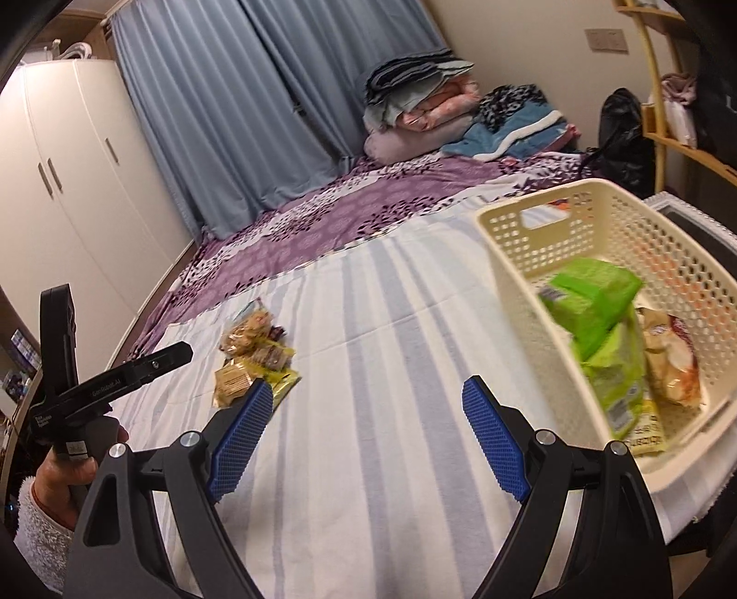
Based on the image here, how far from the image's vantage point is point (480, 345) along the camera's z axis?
0.277m

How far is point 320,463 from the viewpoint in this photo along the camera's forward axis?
24.4 cm

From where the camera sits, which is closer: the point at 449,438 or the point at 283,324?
the point at 449,438

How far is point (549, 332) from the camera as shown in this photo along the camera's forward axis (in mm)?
145

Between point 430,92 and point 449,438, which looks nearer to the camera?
point 449,438

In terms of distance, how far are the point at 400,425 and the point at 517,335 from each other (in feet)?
0.488

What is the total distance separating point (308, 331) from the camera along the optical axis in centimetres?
42.0

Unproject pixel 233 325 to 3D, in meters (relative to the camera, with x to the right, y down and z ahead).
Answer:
(-0.197, 0.031, 0.383)

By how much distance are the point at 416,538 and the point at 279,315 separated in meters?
0.425

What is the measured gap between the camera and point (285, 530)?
19.1cm

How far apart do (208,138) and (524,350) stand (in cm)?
172.3

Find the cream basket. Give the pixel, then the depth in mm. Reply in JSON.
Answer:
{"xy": [521, 258], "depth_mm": 296}

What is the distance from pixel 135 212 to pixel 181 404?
1.204 m

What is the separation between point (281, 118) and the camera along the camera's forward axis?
1241 millimetres

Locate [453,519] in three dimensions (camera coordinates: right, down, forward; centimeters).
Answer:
(6.4, 16.1, 16.0)

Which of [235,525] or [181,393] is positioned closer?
[235,525]

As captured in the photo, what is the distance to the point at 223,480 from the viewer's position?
0.064 metres

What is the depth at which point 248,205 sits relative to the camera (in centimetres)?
146.9
